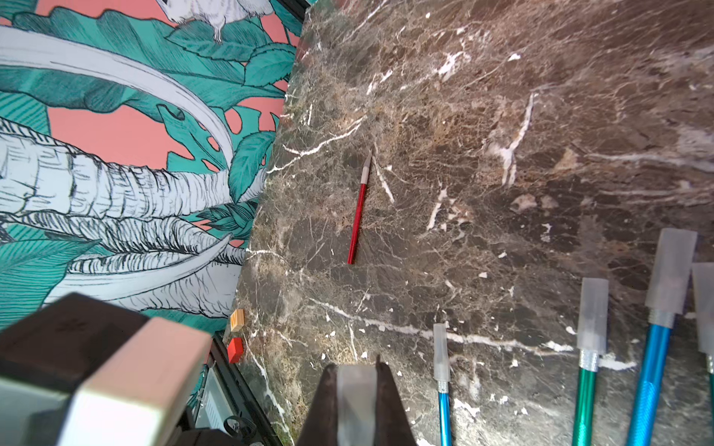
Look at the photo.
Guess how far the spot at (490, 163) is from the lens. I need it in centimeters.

The spot at (490, 163) sits about 21.9 centimeters away.

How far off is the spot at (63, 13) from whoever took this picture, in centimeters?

Roughly 36.9 centimeters from the viewpoint.

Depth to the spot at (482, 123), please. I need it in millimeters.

232 millimeters, roughly.

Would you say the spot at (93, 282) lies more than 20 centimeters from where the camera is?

yes

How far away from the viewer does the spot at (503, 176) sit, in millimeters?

I'd say 210 millimeters.

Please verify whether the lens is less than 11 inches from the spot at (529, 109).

yes

